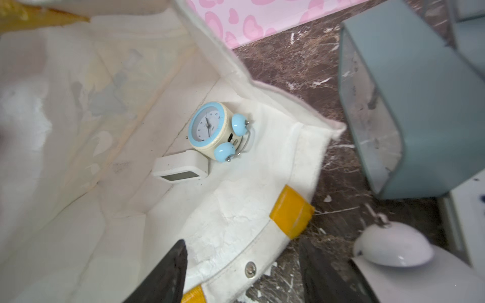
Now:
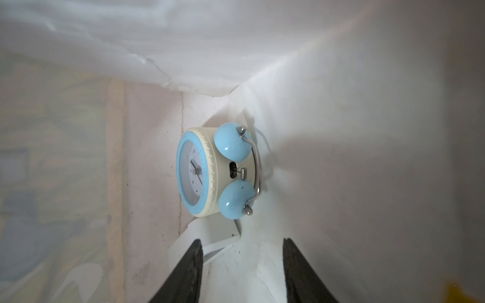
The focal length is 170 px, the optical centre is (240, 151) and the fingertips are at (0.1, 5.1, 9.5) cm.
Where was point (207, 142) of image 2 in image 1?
[227, 115]
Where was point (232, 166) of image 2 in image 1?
[231, 135]
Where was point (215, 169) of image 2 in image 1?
[224, 131]
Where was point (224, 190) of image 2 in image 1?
[221, 144]
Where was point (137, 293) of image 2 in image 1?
[110, 176]
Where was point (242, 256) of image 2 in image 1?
[203, 187]
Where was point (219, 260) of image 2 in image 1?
[181, 185]
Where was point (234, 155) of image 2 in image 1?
[237, 131]
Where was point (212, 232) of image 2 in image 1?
[198, 162]
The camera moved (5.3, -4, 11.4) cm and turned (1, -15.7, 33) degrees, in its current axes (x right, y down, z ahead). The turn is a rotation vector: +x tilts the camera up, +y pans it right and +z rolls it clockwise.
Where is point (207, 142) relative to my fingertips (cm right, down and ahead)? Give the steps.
Same point in image 1: (227, 115)
Lens distortion: small
Corrected for the turn = (227, 115) rotated by (-1, 15.7, -33) degrees = (255, 118)
Shift in x = 255 - 207 = 48 px
Pixels from centre = 255 - 240 = 15 px
Depth = (focal length · move right - pixels from centre · move ahead) / shift = (170 · 5.3 - 15 · 11.4) / 48 = (901 - 171) / 48 = 730 / 48 = 15.2 cm
Right of the camera = (x - centre x) · depth / focal length = (207 - 240) · 15.2 / 170 = -3.0 cm
Down from the camera = (y - centre y) · depth / focal length = (142 - 151) · 15.2 / 170 = -0.8 cm
From the fingertips = (right, down, depth) - fingertips = (-3.0, -0.8, 15.2) - (0.1, 5.1, 9.5) = (-3.1, -5.9, 5.7) cm
If I closed now, would that point be between the fingertips? no
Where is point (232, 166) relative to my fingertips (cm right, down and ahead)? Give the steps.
Same point in image 1: (231, 135)
Lens distortion: small
Corrected for the turn = (231, 135) rotated by (-1, 15.7, -33) degrees = (269, 132)
Shift in x = 269 - 232 = 37 px
Pixels from centre = 269 - 240 = 29 px
Depth = (focal length · move right - pixels from centre · move ahead) / shift = (170 · 5.3 - 29 · 11.4) / 37 = (901 - 330.6) / 37 = 570.4 / 37 = 15.4 cm
Right of the camera ≈ -0.7 cm
Down from the camera ≈ 1.2 cm
From the fingertips = (right, down, depth) - fingertips = (-0.7, 1.2, 15.4) - (0.1, 5.1, 9.5) = (-0.8, -3.9, 5.9) cm
If I closed now, would that point be between the fingertips? no
